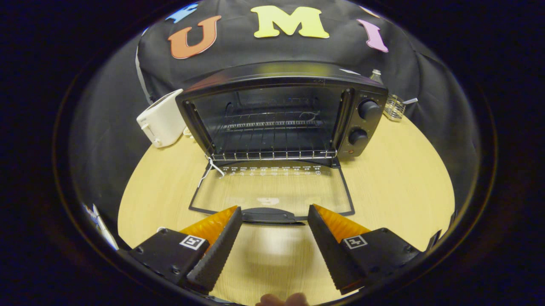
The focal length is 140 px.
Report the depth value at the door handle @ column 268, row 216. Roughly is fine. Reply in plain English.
The camera sees the door handle @ column 268, row 216 at a depth of 17 centimeters.
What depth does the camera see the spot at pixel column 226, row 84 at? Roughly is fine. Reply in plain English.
Looking through the camera, the spot at pixel column 226, row 84 is about 16 centimeters away.
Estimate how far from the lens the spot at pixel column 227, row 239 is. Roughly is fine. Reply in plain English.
The camera sees the spot at pixel column 227, row 239 at a depth of 9 centimeters.
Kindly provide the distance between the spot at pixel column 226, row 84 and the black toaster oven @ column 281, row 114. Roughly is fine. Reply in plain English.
As the crow flies, the spot at pixel column 226, row 84 to the black toaster oven @ column 281, row 114 is 20 centimeters.
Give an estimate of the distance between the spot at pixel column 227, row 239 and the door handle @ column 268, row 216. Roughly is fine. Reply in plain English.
distance from the spot at pixel column 227, row 239 to the door handle @ column 268, row 216 is roughly 9 centimeters
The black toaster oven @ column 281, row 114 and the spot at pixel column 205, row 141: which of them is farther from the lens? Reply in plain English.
When the black toaster oven @ column 281, row 114 and the spot at pixel column 205, row 141 are compared by camera distance, the farther is the black toaster oven @ column 281, row 114.
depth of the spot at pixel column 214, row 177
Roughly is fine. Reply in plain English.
The spot at pixel column 214, row 177 is at a depth of 27 centimeters.
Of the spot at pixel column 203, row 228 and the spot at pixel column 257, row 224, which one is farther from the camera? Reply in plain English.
As for the spot at pixel column 257, row 224 and the spot at pixel column 203, row 228, the farther away is the spot at pixel column 257, row 224.
